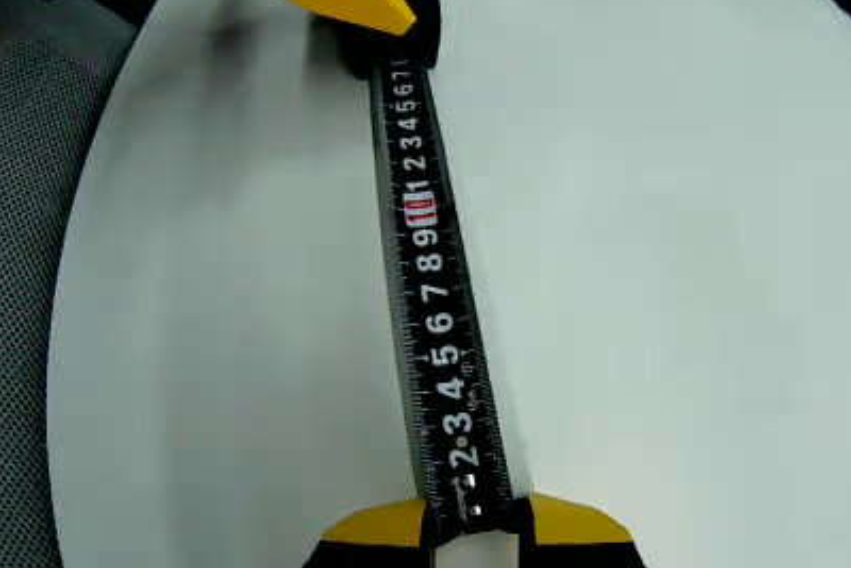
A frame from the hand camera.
**Question:** How much jaw opening does the tape measure at (441, 360) require?
**Answer:** 0.023 meters

**Question:** How much distance separates the camera from the tape measure at (441, 360)?
**Answer:** 0.121 meters

